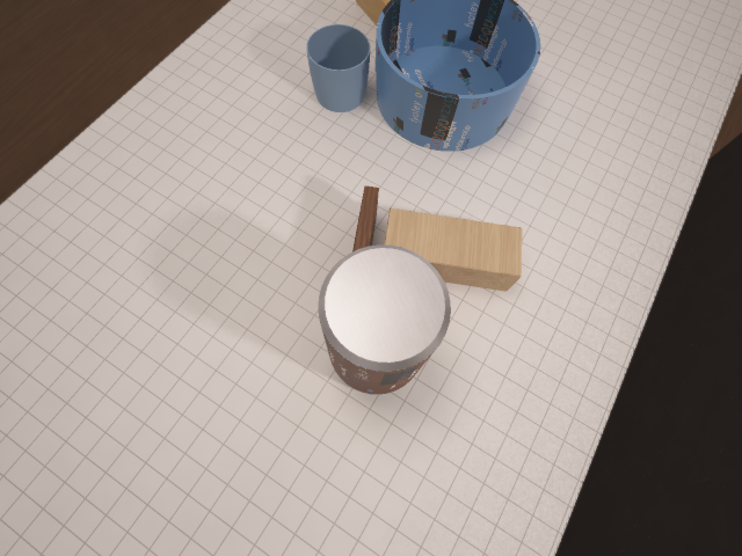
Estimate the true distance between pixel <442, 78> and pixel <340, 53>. 10.5 centimetres
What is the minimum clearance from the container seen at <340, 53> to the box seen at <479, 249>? 13.1 centimetres
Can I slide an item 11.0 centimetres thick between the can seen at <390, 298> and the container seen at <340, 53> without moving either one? Yes
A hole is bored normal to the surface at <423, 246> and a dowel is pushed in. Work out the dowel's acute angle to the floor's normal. 0°
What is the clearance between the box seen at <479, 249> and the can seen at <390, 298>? 2.6 centimetres
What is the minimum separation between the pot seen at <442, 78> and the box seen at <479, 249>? 8.9 centimetres
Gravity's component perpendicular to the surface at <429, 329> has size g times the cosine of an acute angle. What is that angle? 0°
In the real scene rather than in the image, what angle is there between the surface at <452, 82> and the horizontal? 0°
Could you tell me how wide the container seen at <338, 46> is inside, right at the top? 5.5 centimetres
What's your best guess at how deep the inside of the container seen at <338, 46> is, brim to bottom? 4.9 centimetres
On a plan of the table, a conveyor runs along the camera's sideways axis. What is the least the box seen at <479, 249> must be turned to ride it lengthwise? 9°
